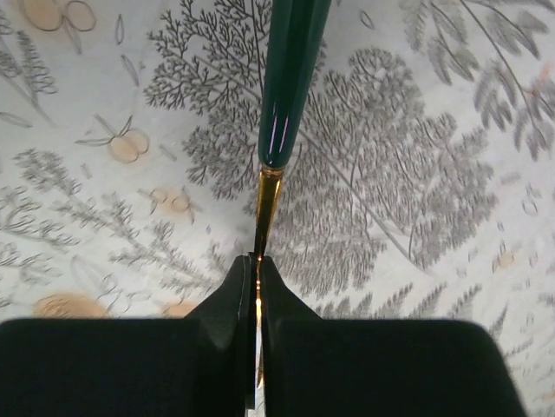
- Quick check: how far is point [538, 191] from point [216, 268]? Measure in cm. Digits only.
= 14
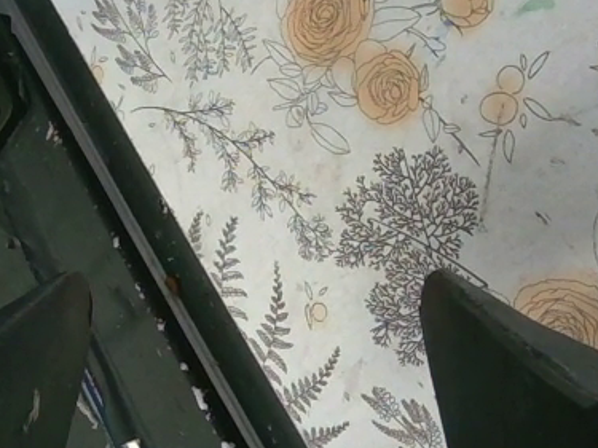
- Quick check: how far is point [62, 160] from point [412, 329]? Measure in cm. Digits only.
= 21
